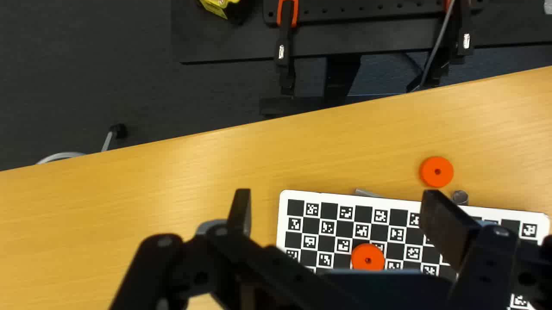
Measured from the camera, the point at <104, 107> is one hundred sixty-two centimetres away.
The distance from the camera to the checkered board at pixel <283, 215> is thirty-nine centimetres.
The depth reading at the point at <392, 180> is thirty-nine centimetres.
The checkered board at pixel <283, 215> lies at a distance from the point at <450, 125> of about twenty-three centimetres.
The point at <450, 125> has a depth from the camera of thirty-eight centimetres.
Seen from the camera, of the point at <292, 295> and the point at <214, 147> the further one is the point at <214, 147>.
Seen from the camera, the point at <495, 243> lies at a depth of eleven centimetres.
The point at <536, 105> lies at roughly thirty-seven centimetres from the camera.
